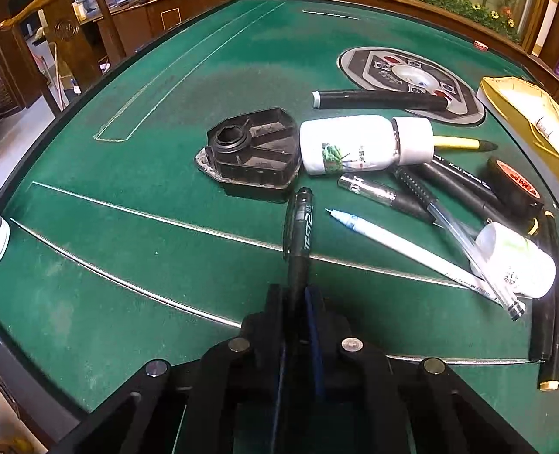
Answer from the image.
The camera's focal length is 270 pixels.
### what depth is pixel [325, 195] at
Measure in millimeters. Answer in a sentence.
I'd say 163 millimetres.

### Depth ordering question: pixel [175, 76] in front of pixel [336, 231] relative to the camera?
nope

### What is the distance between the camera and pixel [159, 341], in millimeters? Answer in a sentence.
It's about 117 millimetres away.

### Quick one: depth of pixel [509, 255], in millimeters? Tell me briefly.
Somewhere near 101 millimetres.

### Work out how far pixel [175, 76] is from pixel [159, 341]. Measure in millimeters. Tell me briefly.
~281 millimetres

